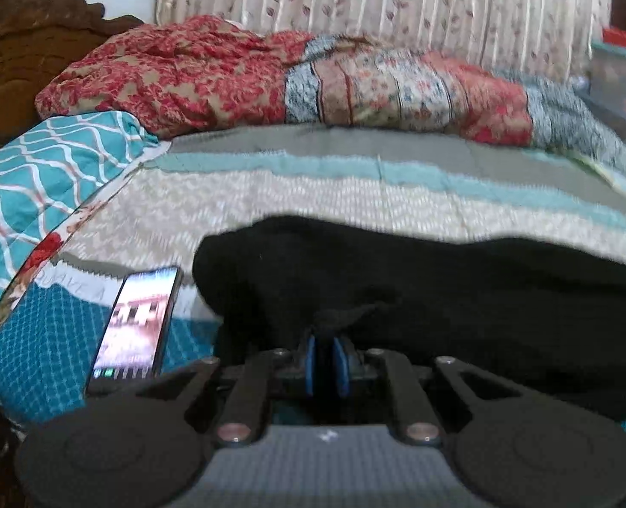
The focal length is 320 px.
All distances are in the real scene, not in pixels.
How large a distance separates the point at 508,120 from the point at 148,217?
0.802m

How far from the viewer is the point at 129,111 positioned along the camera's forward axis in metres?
0.591

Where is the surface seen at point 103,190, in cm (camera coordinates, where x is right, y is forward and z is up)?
(-38.0, 47.5, 11.6)

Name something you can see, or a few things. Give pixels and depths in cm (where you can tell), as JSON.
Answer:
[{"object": "teal pillow", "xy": [42, 174]}, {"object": "black pants", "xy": [427, 302]}, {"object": "phone", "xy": [136, 324], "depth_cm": 25.9}, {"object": "curtain", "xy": [384, 12], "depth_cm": 98.2}, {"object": "bed", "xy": [277, 191], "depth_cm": 45.5}]

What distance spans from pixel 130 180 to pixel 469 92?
75.4 cm

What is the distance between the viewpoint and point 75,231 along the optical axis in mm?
377

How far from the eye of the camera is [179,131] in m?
0.643

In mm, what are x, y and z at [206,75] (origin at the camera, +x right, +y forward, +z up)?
(-268, 670, 445)

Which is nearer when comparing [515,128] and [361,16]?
[515,128]

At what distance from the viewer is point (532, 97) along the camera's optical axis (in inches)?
25.20

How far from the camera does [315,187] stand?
46.8cm

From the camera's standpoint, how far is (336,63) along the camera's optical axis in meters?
0.746

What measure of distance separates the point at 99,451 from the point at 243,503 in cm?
3.3

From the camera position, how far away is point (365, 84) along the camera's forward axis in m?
0.636

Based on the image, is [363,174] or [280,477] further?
[363,174]

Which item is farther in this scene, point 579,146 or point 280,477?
point 579,146

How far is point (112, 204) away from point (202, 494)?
515 mm

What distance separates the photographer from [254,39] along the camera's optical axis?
844 mm
